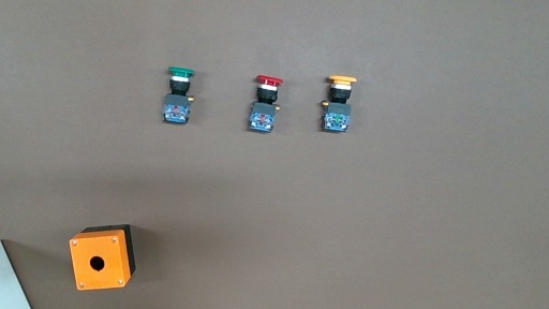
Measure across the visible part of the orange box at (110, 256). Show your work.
True span: about 8.7 cm
Opposite edges: (72, 260), (133, 254)
Apparent span = sqrt((133 - 72)^2 + (260 - 254)^2) = 61 px
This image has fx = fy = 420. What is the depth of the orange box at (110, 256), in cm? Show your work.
Depth = focal length * true span / apparent span = 420 * 8.7 / 61 = 59.9 cm
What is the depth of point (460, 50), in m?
0.594
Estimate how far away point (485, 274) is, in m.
0.646
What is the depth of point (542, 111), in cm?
60.3
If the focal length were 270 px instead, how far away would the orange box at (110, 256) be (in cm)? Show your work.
Depth = focal length * true span / apparent span = 270 * 8.7 / 61 = 38.5 cm
